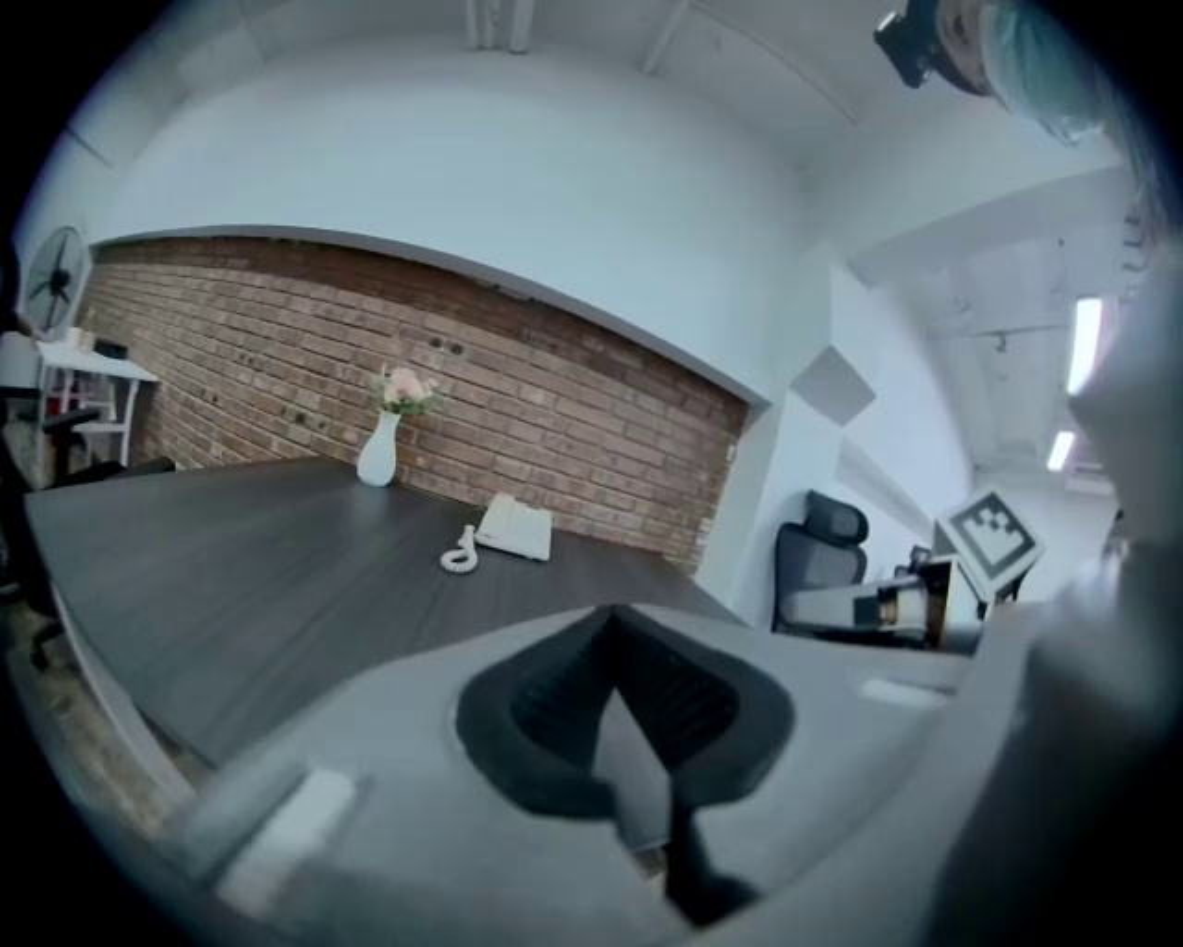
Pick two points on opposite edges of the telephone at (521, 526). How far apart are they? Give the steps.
Real span ~ 16.7 cm
Edges: (484, 516), (550, 535)
Span in pixels = sqrt((550 - 484)**2 + (535 - 516)**2) = 69 px
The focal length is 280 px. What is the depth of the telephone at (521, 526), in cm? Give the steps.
Distance = focal length * real span / span in pixels = 280 * 16.7 / 69 = 67.8 cm
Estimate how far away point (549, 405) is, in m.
0.87
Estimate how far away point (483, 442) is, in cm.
82.3
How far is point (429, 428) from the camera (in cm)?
77.2
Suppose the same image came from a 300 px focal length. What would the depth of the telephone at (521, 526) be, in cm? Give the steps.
Distance = focal length * real span / span in pixels = 300 * 16.7 / 69 = 72.6 cm
